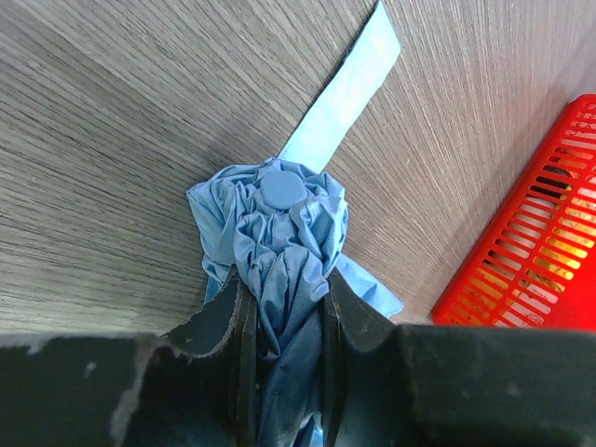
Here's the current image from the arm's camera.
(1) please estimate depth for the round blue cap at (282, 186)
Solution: 0.122 meters.
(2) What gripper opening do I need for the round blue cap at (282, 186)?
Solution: 0.015 meters.
